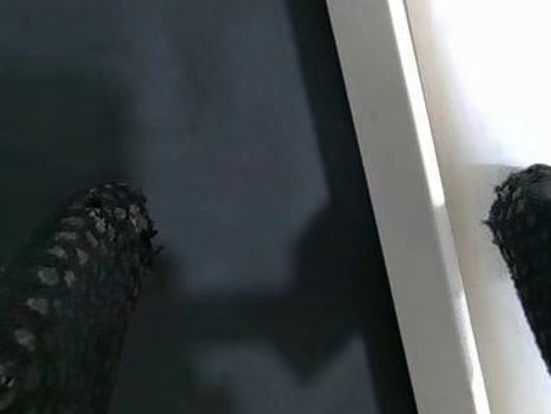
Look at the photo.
Prompt: which one is more distant the point at (79, 197) or the point at (373, 389)
Response: The point at (373, 389)

Prompt: I need to know if the point at (321, 252) is closer than 12 cm to the camera. Yes or no?
Response: No

Prompt: From where this photo was taken, how far away is the point at (190, 119)? Roughly is fine.
Response: 15 cm

